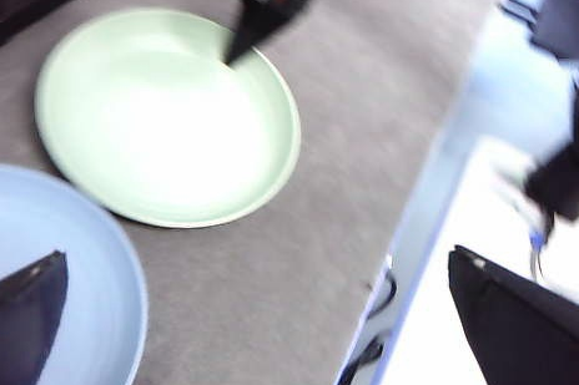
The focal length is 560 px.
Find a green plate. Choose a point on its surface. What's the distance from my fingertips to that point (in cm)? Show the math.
Where the fingertips would meet: pixel (258, 267), depth: about 13.3 cm
Green plate: pixel (172, 136), depth: about 45.9 cm
Forward = object depth - fingertip depth = 45.9 - 13.3 = 32.6 cm
Right of the fingertips: about -7.0 cm
Down from the fingertips: about -4.0 cm
Straight-line distance = sqrt(forward^2 + right^2 + down^2) = sqrt(32.6^2 + (-7.0)^2 + (-4.0)^2) = 33.6 cm
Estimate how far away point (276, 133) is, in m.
0.49
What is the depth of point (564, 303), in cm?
10.2
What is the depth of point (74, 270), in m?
0.36
